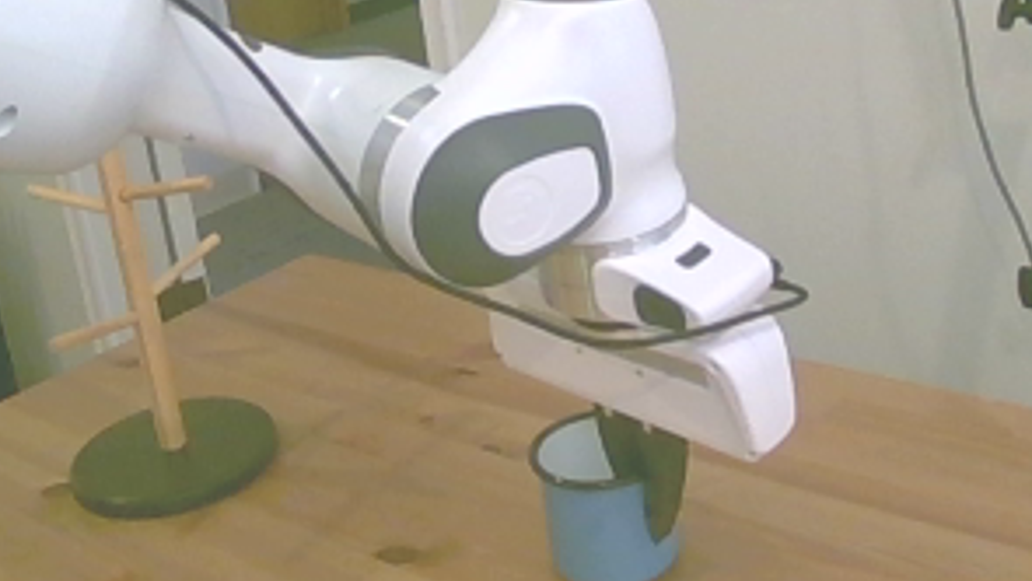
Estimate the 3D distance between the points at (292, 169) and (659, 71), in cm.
19.3
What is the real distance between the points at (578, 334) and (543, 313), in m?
0.027
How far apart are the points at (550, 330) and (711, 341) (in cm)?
12.9
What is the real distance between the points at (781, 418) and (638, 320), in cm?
9.0
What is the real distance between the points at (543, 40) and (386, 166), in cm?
9.6
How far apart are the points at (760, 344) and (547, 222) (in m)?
0.139
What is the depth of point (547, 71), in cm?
65.9
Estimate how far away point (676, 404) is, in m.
0.739
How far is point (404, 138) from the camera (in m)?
0.645
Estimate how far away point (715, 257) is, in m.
0.713
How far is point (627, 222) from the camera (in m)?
0.704
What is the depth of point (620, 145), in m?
0.686
